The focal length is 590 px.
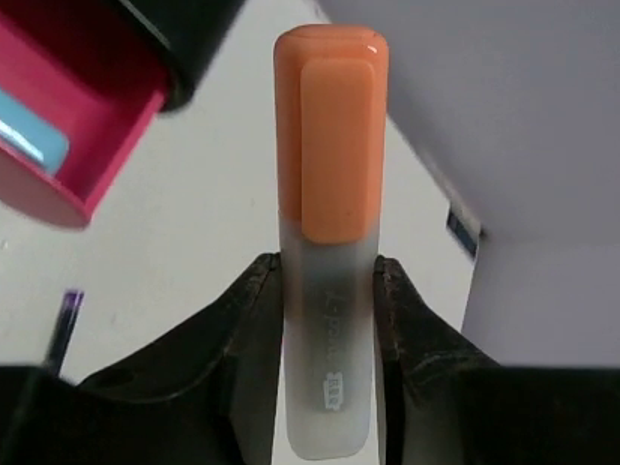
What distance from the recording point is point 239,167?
0.515 metres

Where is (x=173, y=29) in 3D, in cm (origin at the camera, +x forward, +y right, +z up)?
(23.4, -5.4, 8.1)

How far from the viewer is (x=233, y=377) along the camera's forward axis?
84mm

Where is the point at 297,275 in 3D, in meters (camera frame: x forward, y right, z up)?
(0.134, -0.002, -0.009)

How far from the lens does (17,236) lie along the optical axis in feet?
1.219

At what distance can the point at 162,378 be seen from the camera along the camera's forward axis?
0.246 feet

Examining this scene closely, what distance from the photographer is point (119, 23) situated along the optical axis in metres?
0.227

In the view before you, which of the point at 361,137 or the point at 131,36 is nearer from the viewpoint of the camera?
the point at 361,137

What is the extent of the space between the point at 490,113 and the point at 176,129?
1.281 feet

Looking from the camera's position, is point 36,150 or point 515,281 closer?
point 36,150

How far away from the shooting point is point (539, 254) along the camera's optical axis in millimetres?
889

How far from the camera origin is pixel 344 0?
1.978 ft

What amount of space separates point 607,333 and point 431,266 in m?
0.254

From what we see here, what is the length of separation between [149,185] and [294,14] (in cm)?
24.6

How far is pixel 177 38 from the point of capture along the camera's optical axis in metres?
0.237

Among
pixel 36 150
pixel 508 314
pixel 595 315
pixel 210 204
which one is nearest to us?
pixel 36 150

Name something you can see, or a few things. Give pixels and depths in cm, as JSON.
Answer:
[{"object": "orange-capped marker", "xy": [329, 153], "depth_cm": 12.0}, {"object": "open pink drawer", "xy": [24, 153], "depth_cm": 21.9}]

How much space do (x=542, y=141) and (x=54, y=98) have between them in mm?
595
